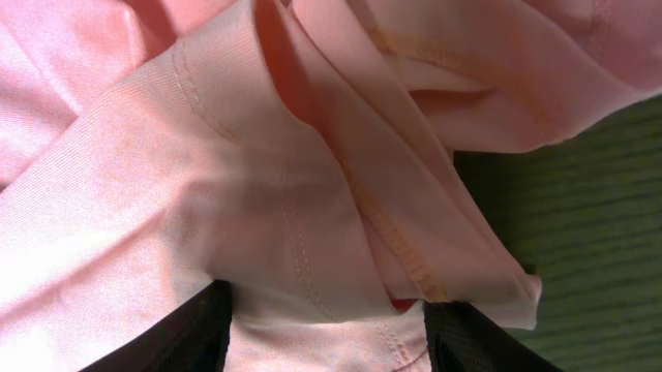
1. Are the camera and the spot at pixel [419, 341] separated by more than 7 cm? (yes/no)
Yes.
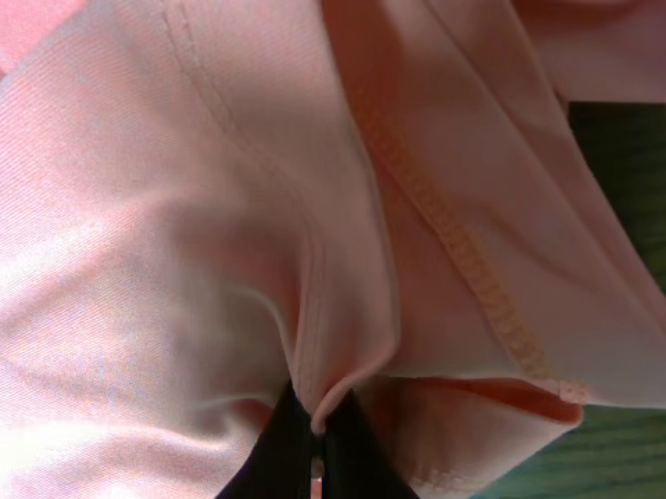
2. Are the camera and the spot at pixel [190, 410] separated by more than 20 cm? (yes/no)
No.
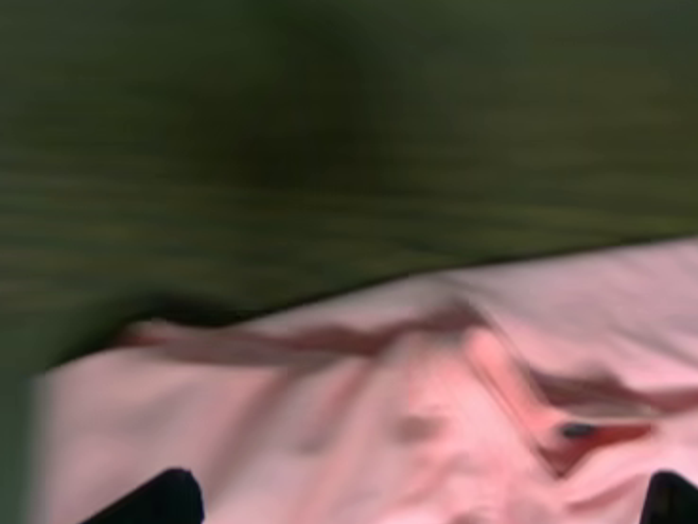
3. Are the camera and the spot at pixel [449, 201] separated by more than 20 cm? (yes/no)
Yes.
